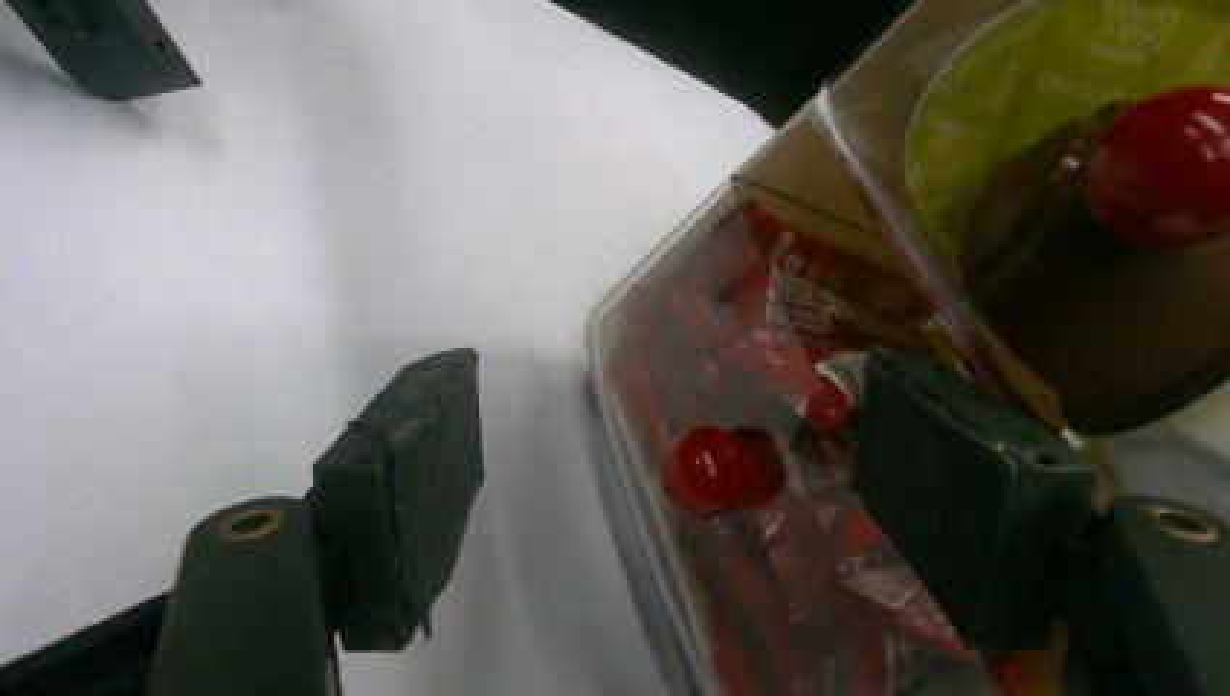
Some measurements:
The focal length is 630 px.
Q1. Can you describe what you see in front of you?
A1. Two dark gripper fingers reach in from the bottom of the view, over a white surface and a clear container with compartments. One compartment is filled with red packets, and another holds something with a round yellow-green top. Shiny red knobs sit on top of the container.

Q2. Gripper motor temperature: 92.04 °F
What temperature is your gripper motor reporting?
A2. 92.04 °F

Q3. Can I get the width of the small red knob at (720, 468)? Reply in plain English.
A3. Looks like 1.6 centimeters.

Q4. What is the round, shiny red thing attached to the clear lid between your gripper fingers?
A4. It looks like a small round red knob used as a handle.

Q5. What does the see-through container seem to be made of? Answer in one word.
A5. Plastic

